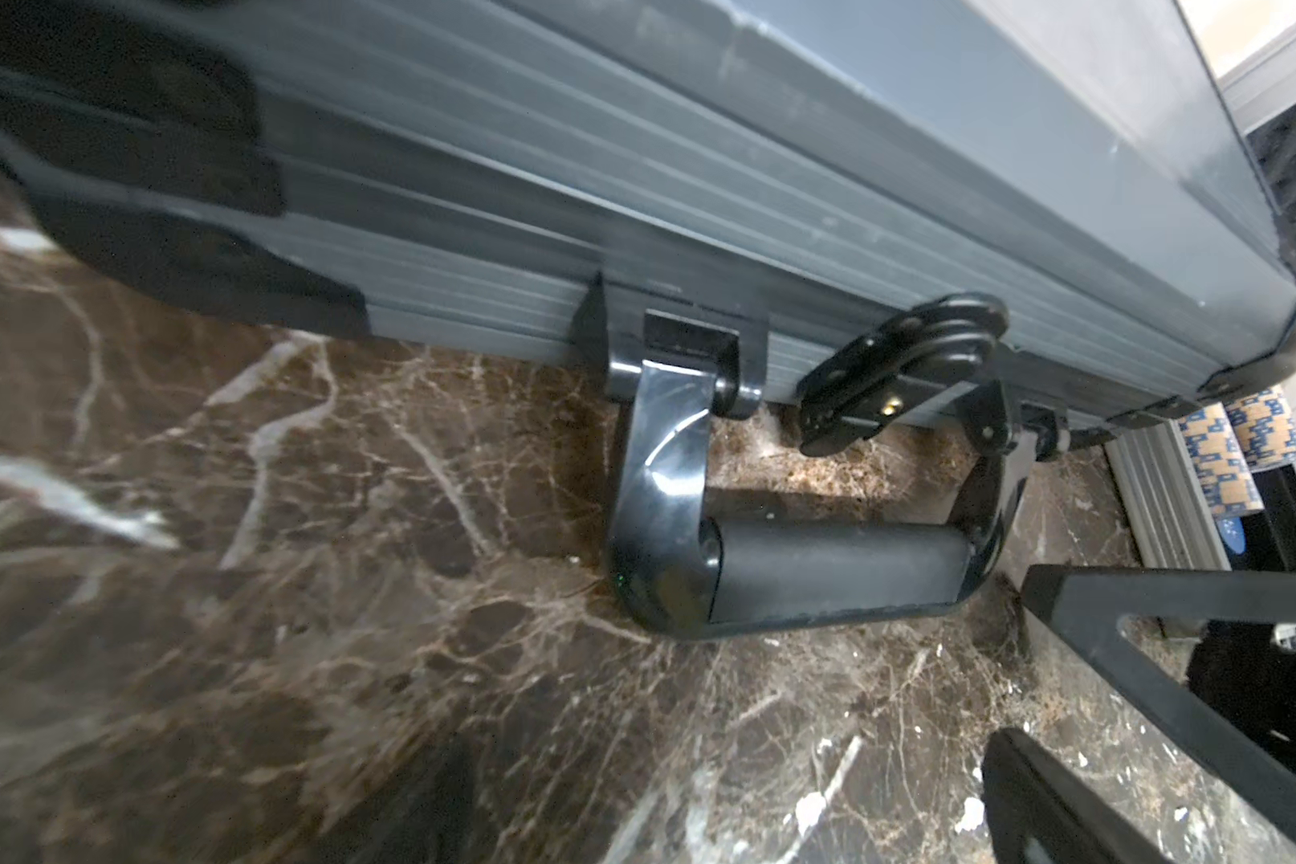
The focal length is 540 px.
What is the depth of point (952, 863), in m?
0.153
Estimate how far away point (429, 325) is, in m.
0.103
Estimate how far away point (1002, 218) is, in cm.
9.5
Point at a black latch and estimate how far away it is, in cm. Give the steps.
Location: (893, 373)
Edge pixels: (796, 425), (1006, 305)
Size in the image = √((1006 - 796)² + (425 - 305)²) = 242 px
Physical size ≈ 5.6 cm
Depth = focal length · physical size / size in the image = 540 · 5.6 / 242 = 12.5 cm
